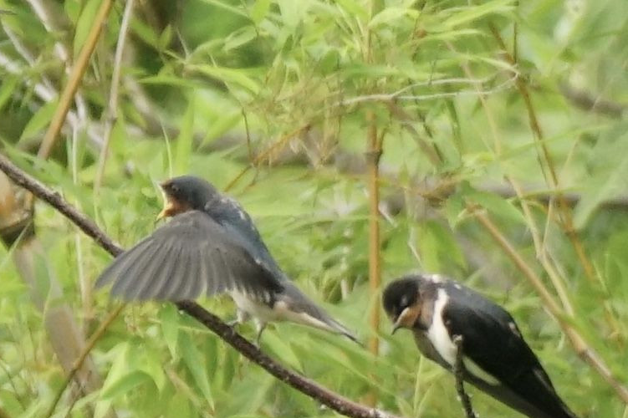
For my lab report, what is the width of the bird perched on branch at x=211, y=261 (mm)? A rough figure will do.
60 mm
